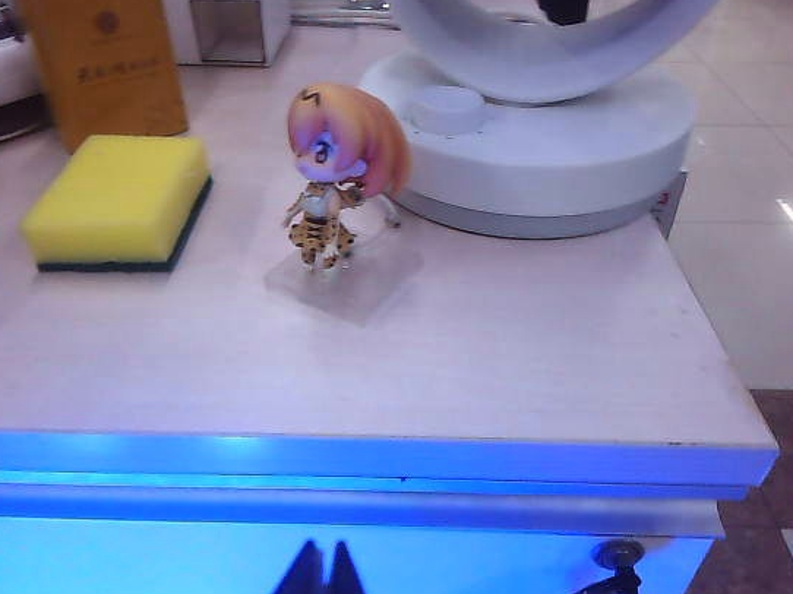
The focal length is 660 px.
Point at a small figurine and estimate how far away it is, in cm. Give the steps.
Location: (350, 148)
Endpoints: (342, 254), (352, 86)
Span in the image = sqrt((352 - 342)^2 + (254 - 86)^2) = 168 px
True span ≈ 7.6 cm
Distance from the camera = focal length * true span / span in the image = 660 * 7.6 / 168 = 29.9 cm
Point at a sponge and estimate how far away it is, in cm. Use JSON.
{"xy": [119, 211], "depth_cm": 33.7}
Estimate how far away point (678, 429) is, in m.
0.27
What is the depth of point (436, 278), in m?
0.34
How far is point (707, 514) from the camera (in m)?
0.29
